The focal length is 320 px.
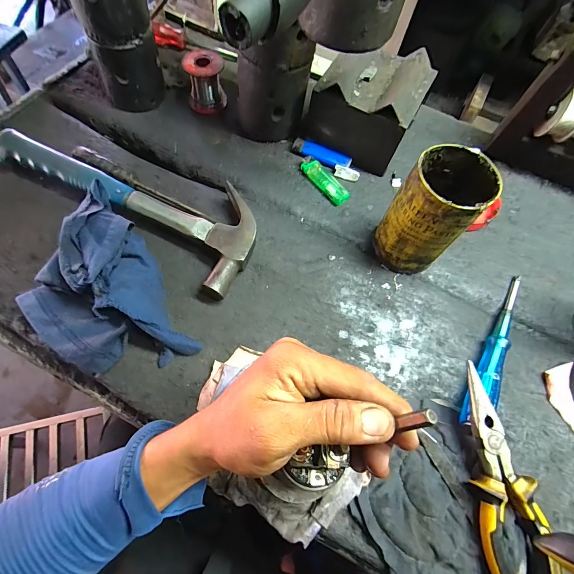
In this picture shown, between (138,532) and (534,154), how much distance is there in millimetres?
615

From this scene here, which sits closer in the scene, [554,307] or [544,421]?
[544,421]

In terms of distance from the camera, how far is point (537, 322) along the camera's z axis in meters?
0.384

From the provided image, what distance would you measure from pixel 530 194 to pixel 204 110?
1.538 feet

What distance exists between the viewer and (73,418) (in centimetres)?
81.2

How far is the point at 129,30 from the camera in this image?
15.10 inches

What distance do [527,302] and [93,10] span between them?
0.577 meters

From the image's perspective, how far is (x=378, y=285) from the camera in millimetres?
380

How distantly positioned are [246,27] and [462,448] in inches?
14.04

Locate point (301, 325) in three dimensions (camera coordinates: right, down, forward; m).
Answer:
(0.014, 0.044, 0.349)

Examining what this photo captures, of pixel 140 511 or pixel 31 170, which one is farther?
pixel 31 170

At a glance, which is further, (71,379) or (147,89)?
(147,89)

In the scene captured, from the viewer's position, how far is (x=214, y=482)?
10.91 inches

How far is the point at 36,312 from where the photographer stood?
0.975 ft

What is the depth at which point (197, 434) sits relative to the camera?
0.200 meters

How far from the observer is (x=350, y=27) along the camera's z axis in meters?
0.293

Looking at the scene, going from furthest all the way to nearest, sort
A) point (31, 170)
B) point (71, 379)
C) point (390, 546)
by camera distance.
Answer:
point (31, 170) > point (71, 379) > point (390, 546)

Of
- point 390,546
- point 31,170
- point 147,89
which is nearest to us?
point 390,546

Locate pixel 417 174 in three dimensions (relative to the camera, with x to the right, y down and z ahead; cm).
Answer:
(11.4, -9.7, 30.7)

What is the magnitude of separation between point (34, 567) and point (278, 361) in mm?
226

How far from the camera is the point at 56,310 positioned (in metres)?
0.301

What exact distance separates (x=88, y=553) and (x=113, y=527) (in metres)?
0.028

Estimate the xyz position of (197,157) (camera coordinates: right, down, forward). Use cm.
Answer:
(-12.4, -17.1, 44.9)
